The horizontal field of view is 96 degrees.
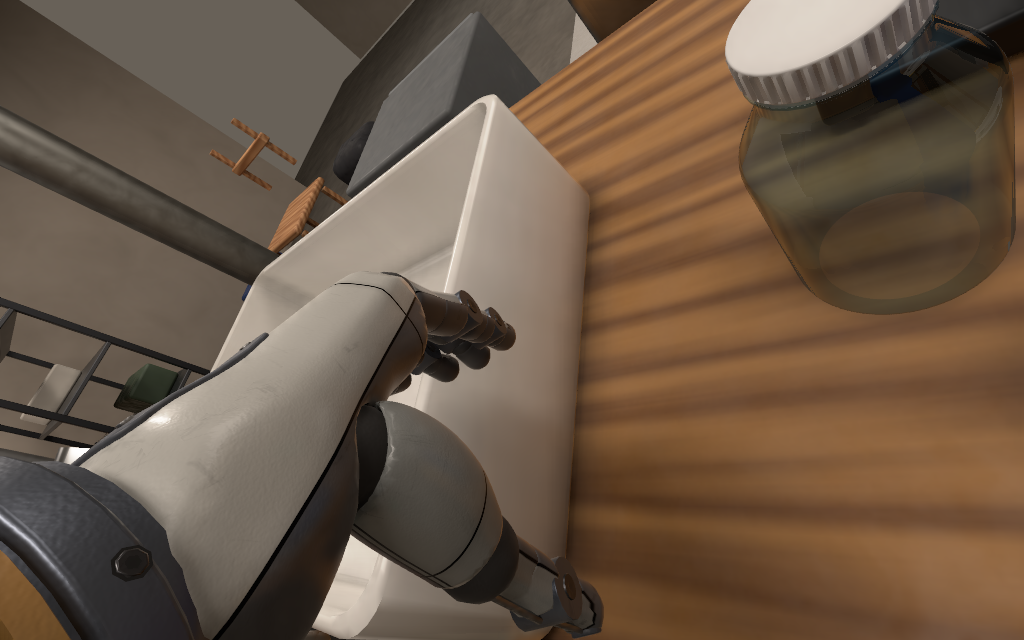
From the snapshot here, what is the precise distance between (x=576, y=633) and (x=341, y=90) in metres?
9.081

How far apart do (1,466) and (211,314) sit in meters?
5.149

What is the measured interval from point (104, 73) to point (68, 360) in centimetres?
265.6

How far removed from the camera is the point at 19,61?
3.793 meters

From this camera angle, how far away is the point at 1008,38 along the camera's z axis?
266mm

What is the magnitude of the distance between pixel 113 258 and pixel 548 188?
16.149ft

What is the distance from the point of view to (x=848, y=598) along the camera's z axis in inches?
8.67

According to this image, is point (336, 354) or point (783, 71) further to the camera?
point (783, 71)

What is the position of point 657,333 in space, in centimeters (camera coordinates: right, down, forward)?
(11.3, 1.1, 36.0)

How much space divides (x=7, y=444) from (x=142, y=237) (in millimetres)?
1853

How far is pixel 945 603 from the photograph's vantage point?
0.199m

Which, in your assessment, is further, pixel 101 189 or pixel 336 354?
pixel 101 189

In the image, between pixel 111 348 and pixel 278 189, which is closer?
pixel 111 348

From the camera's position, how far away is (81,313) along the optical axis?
369.9 centimetres

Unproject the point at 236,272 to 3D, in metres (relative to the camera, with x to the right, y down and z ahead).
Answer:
(-0.784, -0.135, 1.316)

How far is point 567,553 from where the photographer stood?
329 mm

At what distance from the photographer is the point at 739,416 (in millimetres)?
291

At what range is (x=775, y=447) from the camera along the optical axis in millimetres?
270

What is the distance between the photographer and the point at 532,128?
65.7 cm

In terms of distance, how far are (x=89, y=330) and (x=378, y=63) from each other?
17.999 ft

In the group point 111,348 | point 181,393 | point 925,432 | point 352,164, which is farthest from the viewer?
point 111,348

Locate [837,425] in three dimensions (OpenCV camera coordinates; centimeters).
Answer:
(17.9, 5.8, 25.4)

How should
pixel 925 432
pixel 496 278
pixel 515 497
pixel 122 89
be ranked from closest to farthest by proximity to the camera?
1. pixel 925 432
2. pixel 515 497
3. pixel 496 278
4. pixel 122 89
